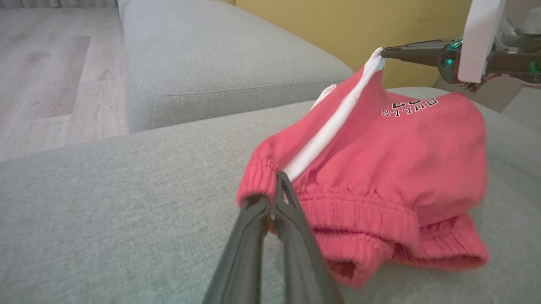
Pick the nearer of the surface at (211, 68) and the surface at (39, 130).
Answer:
the surface at (211, 68)
Give the depth of the surface at (104, 248) relative to the camera. [centimeters]
Answer:
about 11.4 cm
How far away does the surface at (204, 109) sit from the point where this was shot (centimeters)?
Answer:
about 36.6 cm
If I'm looking through this camera, how far away is the surface at (284, 20) (centimeters)?
Answer:
about 85.5 cm
I'm wondering how far the surface at (211, 68) is from the surface at (39, 130). [centimeters]
Answer:
about 77.8 cm
